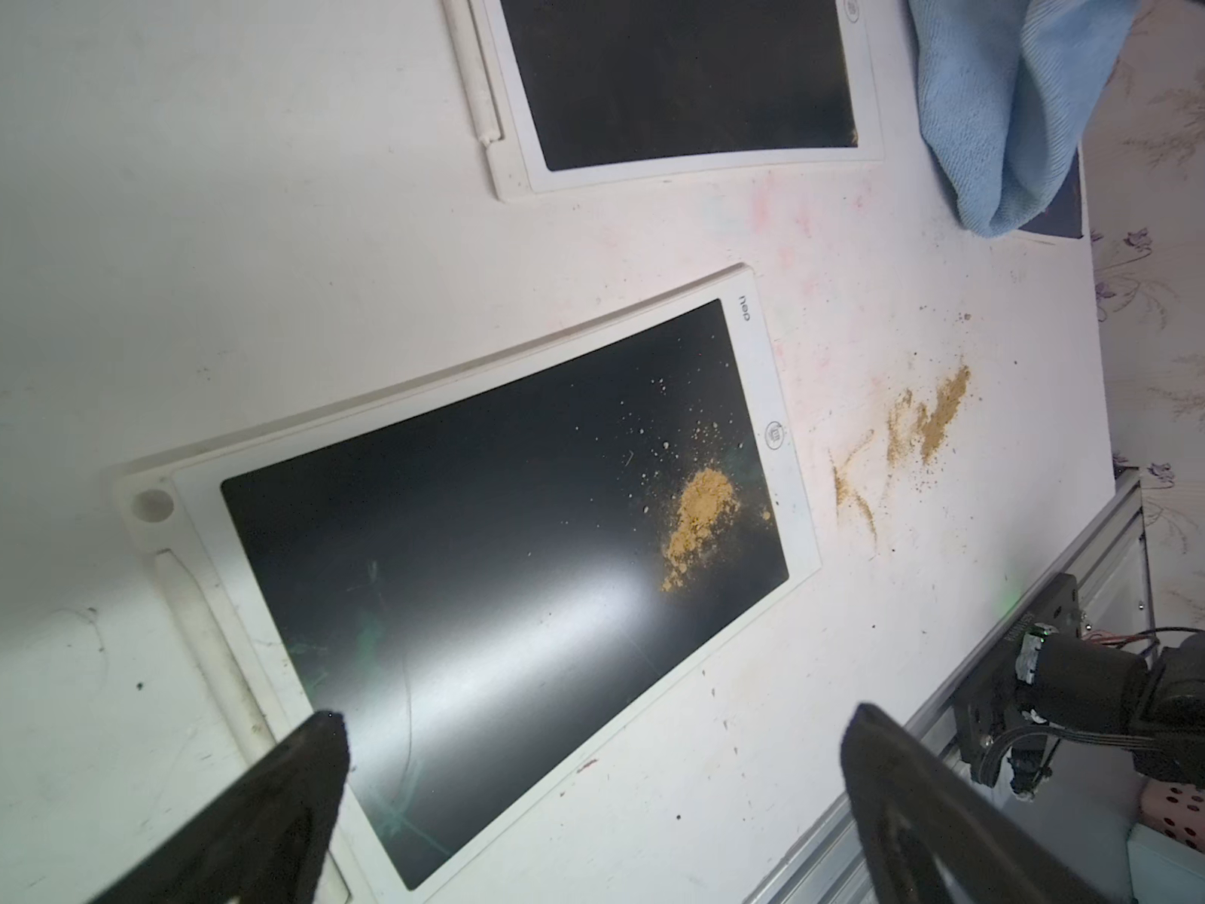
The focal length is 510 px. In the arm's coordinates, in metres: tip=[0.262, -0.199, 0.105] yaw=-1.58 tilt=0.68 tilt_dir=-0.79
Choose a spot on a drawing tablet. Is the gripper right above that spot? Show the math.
Drawing tablet: at (493, 587)
Going straight down, the gripper lands at: (458, 595)
Error right in the picture ≈ 0.013 m
Error up in the picture ≈ 0.000 m
Picture right, in the arm's axes = (cos(yaw), sin(yaw)) = (cos(-1.58), sin(-1.58)) = (-0.009, -1.000)
Picture up, in the arm's axes = (-sin(yaw), cos(yaw)) = (1.000, -0.009)
Move = error right × picture right + error up × picture up = 0.013 × (-0.009, -1.000) + 0.000 × (1.000, -0.009) = (0.000, -0.013) m
Goal = tip + move = (0.262, -0.199) + (0.000, -0.013) = (0.262, -0.212) m
Distance to move = √(0.000² + (-0.013)²) = 0.013 m
Lined up (within 0.02 m)? 0.013 < 0.02, so yes
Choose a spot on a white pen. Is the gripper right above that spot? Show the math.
White pen: at (204, 627)
Going straight down, the gripper lands at: (458, 595)
Error right in the picture ≈ -0.073 m
Error up in the picture ≈ 0.001 m
Picture right, in the arm's axes = (cos(yaw), sin(yaw)) = (cos(-1.58), sin(-1.58)) = (-0.009, -1.000)
Picture up, in the arm's axes = (-sin(yaw), cos(yaw)) = (1.000, -0.009)
Move = error right × picture right + error up × picture up = -0.073 × (-0.009, -1.000) + 0.001 × (1.000, -0.009) = (0.002, 0.073) m
Goal = tip + move = (0.262, -0.199) + (0.002, 0.073) = (0.264, -0.126) m
Distance to move = √(0.002² + 0.073²) = 0.073 m
Lined up (within 0.02 m)? 0.073 ≥ 0.02, so no
